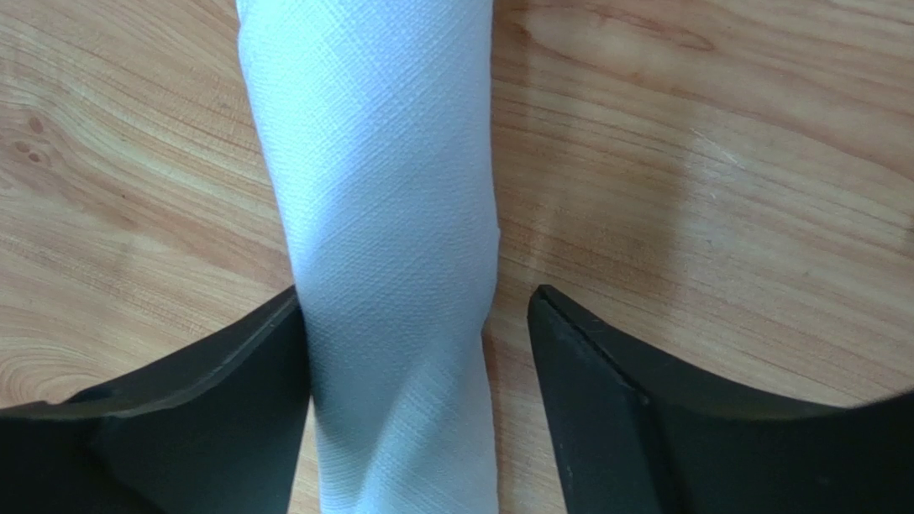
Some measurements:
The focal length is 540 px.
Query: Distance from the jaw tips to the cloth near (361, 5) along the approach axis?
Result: 1.4cm
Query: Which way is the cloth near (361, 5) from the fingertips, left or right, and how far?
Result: Left: 1.2cm
